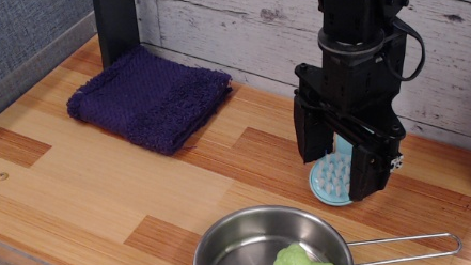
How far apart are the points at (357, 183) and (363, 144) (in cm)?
3.1
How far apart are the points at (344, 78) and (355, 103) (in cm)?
2.0
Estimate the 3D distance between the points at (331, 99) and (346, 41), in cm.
4.6
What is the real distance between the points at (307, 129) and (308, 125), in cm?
0.3
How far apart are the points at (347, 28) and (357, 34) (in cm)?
0.7
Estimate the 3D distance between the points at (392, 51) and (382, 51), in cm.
0.8
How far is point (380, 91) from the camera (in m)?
0.415
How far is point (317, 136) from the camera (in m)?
0.467
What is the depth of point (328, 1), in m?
0.374
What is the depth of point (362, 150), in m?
0.404
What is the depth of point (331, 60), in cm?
39.9
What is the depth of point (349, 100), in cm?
40.4
